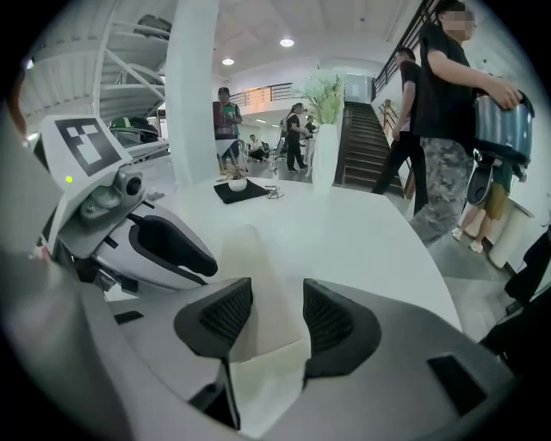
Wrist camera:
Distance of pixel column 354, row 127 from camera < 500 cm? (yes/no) Yes.
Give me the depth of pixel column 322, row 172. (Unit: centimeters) Approx. 36.7 cm.
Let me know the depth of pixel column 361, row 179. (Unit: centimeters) Approx. 209.9 cm.
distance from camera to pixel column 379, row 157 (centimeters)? Approx. 225.2 cm.
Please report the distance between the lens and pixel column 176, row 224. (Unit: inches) Approx. 4.6 in.
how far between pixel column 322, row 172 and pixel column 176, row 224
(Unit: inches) Approx. 14.8 in.
